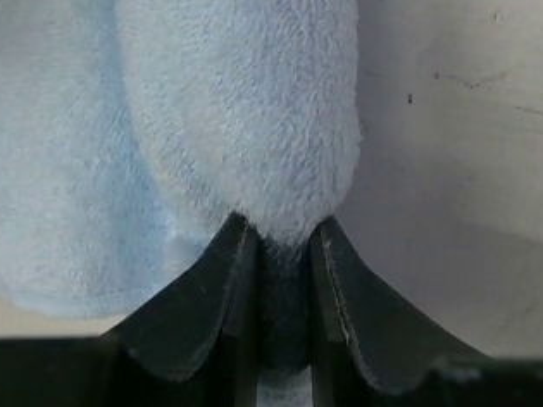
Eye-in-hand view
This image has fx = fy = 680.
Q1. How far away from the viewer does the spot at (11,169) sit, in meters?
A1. 0.183 m

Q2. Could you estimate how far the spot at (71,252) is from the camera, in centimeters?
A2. 17.5 cm

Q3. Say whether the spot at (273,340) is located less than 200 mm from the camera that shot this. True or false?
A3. true

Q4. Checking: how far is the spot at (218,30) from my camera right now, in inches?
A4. 5.0 in

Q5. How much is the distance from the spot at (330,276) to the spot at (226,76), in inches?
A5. 1.8 in

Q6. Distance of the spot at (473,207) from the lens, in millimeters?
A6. 156 mm

